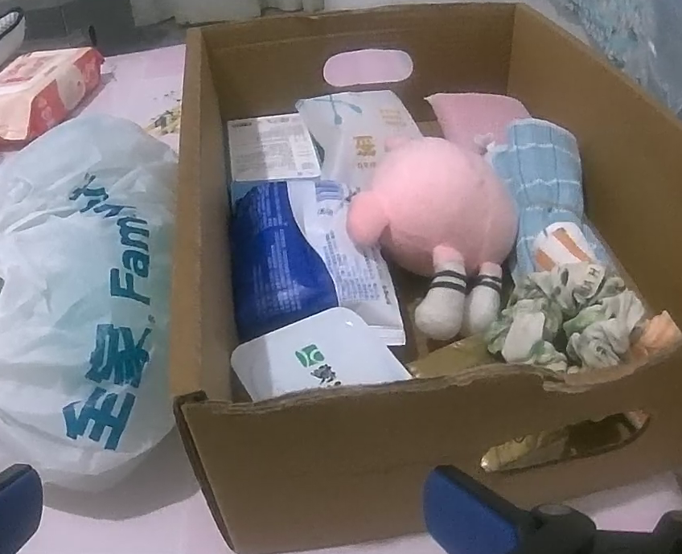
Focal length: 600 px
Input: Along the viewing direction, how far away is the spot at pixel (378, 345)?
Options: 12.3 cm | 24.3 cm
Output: 24.3 cm
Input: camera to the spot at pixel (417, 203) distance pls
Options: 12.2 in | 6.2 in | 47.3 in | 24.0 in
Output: 12.2 in
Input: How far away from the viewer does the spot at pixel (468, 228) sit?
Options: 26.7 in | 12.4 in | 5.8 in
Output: 12.4 in
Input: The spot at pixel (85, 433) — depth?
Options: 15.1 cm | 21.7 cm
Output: 21.7 cm
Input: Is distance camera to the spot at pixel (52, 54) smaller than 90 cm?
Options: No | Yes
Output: Yes
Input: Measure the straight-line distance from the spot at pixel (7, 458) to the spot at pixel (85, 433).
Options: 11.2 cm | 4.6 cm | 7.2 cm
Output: 4.6 cm
